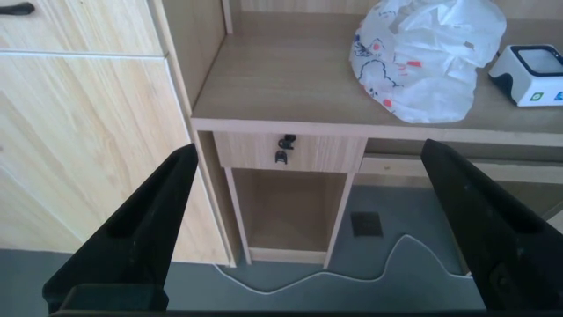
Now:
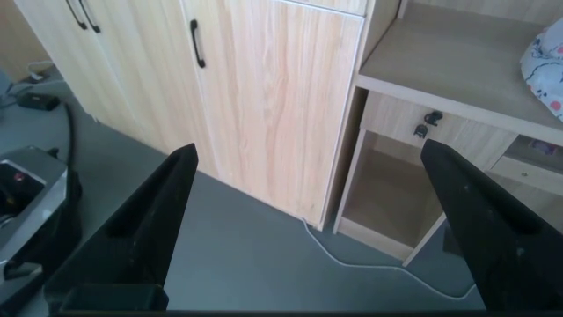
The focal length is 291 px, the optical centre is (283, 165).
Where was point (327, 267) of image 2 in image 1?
[252, 303]
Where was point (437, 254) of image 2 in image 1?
[350, 243]
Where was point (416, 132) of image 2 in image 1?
[277, 159]
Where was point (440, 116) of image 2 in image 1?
[293, 138]
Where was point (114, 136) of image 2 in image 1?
out of view
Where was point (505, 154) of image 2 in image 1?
[365, 155]
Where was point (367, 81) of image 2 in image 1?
[205, 123]
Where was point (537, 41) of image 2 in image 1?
[357, 38]
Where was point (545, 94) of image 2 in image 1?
[376, 93]
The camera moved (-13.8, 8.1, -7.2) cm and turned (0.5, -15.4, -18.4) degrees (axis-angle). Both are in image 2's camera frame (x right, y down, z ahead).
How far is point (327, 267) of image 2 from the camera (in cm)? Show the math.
In image 1: (252, 303)
Lens distortion: small
With the camera's turn undone = (252, 303) rotated by (-0.5, 15.4, 18.4) degrees = (287, 300)
Shift in x = 287 - 327 = -40 px
Pixels from centre = 287 - 283 = 4 px
Depth = (focal length * move right - pixels from centre * move ahead) / shift = (291 * (-13.8) - 4 * (-7.2)) / (-40) = (-4015.8 - (-28.8)) / (-40) = -3987 / (-40) = 99.7 cm
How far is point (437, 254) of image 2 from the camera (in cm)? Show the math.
In image 1: (350, 243)
Lens distortion: small
With the camera's turn undone = (350, 243) rotated by (-0.5, 15.4, 18.4) degrees = (406, 285)
Shift in x = 406 - 437 = -31 px
Pixels from centre = 406 - 283 = 123 px
Depth = (focal length * move right - pixels from centre * move ahead) / shift = (291 * (-13.8) - 123 * (-7.2)) / (-31) = (-4015.8 - (-885.6)) / (-31) = -3130.2 / (-31) = 101.0 cm
